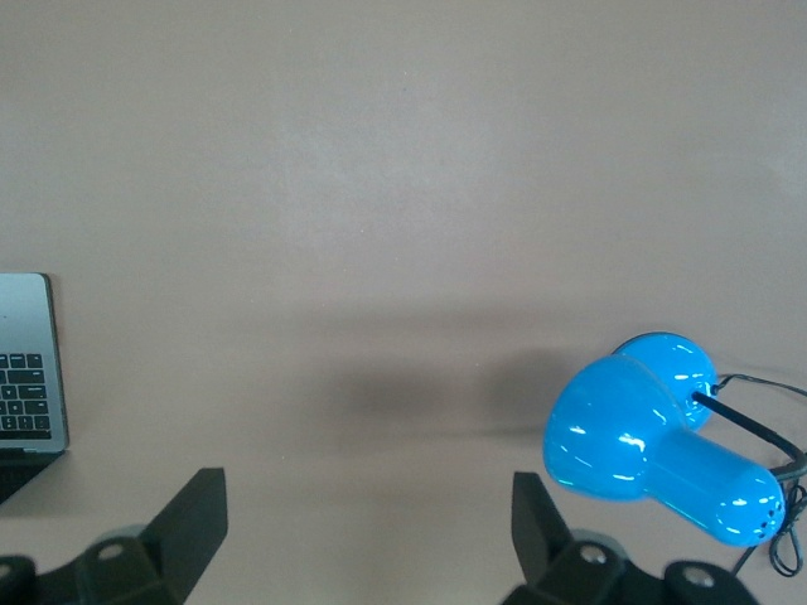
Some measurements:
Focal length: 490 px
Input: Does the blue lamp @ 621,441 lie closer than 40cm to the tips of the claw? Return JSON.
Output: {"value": true}
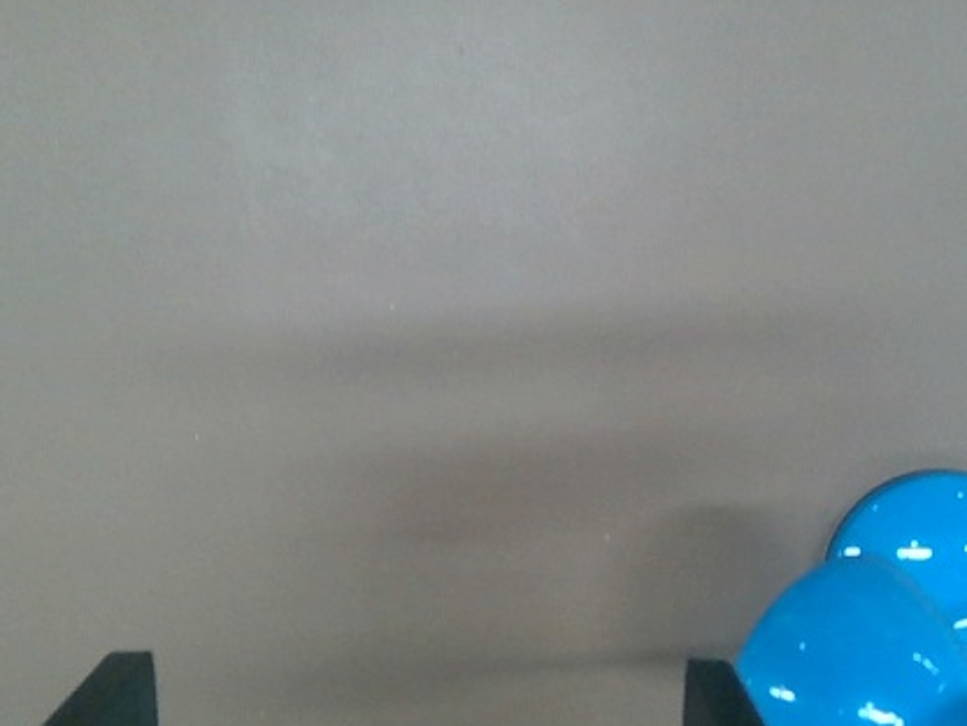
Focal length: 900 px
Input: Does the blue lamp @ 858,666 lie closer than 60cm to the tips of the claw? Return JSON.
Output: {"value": true}
